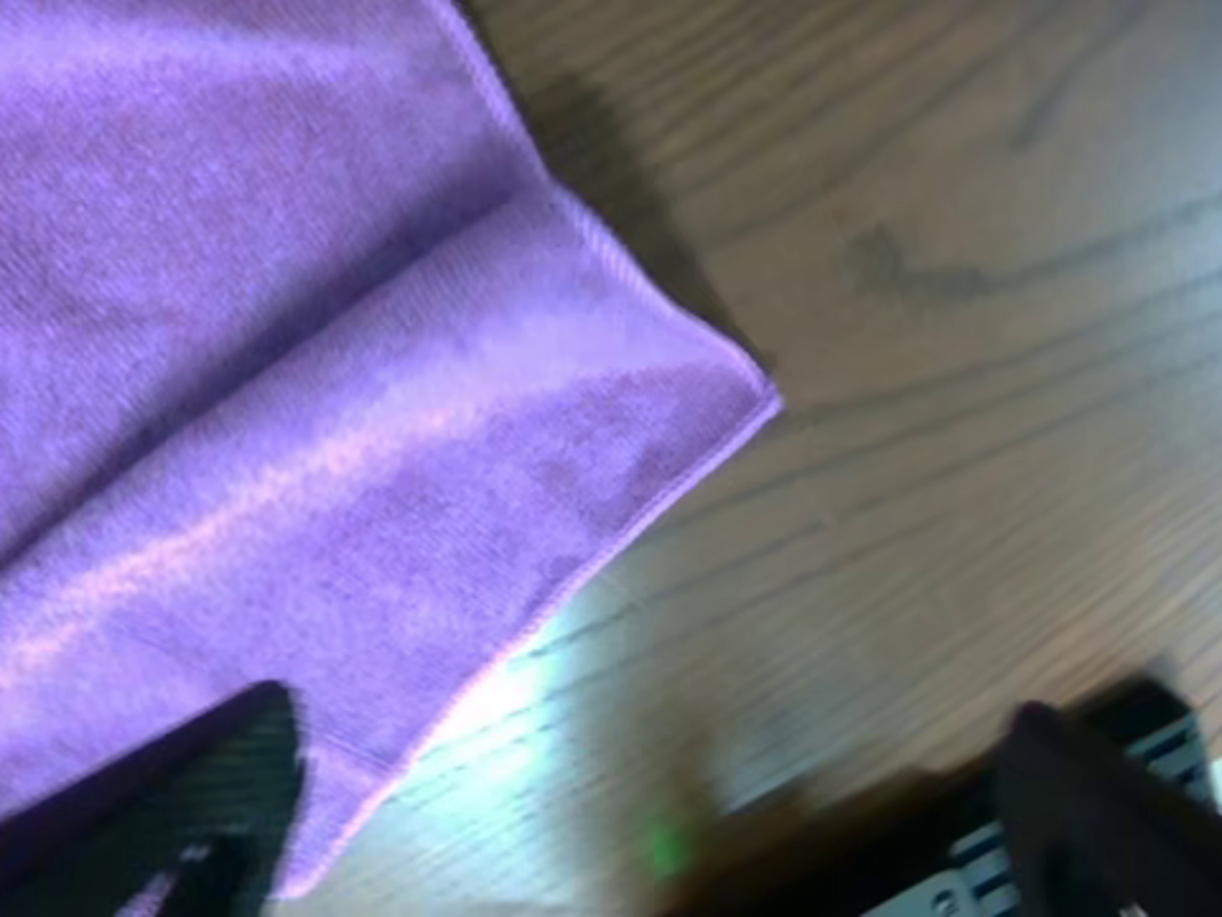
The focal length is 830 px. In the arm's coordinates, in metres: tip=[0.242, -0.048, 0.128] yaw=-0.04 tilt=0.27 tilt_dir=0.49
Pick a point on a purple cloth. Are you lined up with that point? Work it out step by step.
Purple cloth: pixel (283, 393)
Going straight down, the gripper lands at: (531, 436)
Gap right in the image ≈ -0.061 m
Gap up in the image ≈ 0.016 m
Image right, in the arm's axes = (cos(yaw), sin(yaw)) = (cos(-0.04), sin(-0.04)) = (0.999, -0.040)
Image up, in the arm's axes = (-sin(yaw), cos(yaw)) = (0.040, 0.999)
Move = gap right × image right + gap up × image up = -0.061 × (0.999, -0.040) + 0.016 × (0.040, 0.999) = (-0.060, 0.018) m
Target = tip + move = (0.242, -0.048) + (-0.060, 0.018) = (0.182, -0.030) m
Distance to move = √((-0.060)² + 0.018²) = 0.063 m
Lined up (within 0.02 m)? 0.063 ≥ 0.02, so no
